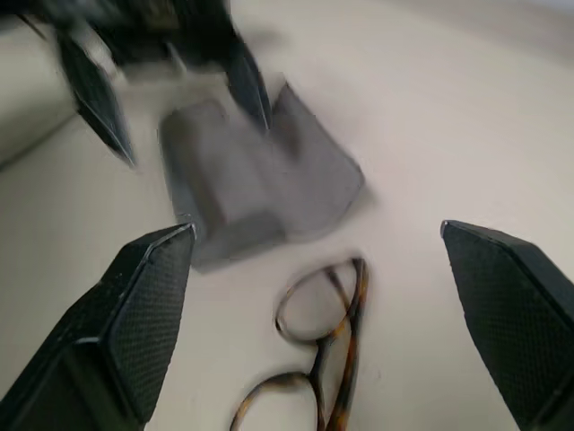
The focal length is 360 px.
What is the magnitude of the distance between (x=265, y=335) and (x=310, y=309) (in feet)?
0.088

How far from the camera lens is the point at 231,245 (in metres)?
0.212

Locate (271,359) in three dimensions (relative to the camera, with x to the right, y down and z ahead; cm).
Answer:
(-0.5, 6.9, 16.8)

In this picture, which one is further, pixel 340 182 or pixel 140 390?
pixel 340 182

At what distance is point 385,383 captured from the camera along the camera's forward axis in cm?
15.5

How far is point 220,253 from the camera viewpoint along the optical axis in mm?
210

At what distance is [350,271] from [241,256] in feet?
0.211

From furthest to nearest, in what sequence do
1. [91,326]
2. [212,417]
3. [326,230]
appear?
[326,230] > [212,417] > [91,326]

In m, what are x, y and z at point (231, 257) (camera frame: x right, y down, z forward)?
(-0.030, 0.025, 0.212)

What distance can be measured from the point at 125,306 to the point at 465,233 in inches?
3.14

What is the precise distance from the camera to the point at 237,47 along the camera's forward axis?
0.723 ft

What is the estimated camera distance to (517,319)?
0.069m

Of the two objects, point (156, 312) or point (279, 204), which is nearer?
point (156, 312)

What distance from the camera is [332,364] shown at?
0.165 m

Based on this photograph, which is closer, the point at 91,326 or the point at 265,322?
the point at 91,326

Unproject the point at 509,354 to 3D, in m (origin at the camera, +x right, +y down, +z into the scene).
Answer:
(0.046, 0.028, 0.071)

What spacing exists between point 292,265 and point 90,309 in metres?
0.151

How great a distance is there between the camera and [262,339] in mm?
175

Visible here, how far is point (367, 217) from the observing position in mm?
228

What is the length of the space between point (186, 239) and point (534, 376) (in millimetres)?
81

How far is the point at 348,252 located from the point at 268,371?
0.082 m

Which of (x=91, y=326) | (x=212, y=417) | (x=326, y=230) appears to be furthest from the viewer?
(x=326, y=230)

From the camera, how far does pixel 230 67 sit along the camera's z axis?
22.7cm
